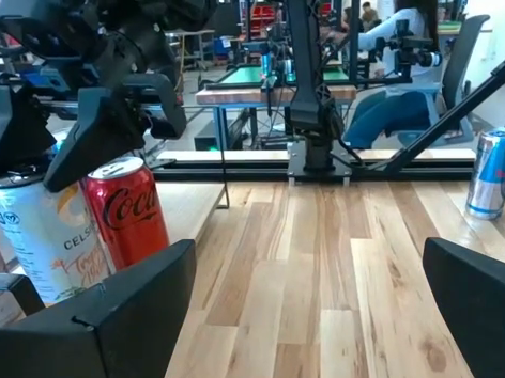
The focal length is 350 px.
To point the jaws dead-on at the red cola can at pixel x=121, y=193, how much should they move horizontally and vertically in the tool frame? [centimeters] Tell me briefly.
Move 16.5 cm to the left and 5.7 cm down.
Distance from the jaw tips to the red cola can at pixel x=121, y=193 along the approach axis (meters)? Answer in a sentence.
Moving straight along its axis, the tool tip reaches the level of the red cola can at pixel x=121, y=193 after 0.216 m.
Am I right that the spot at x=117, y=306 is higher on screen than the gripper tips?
No.
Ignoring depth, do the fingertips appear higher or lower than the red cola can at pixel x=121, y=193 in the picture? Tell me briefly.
The fingertips are lower in the picture.
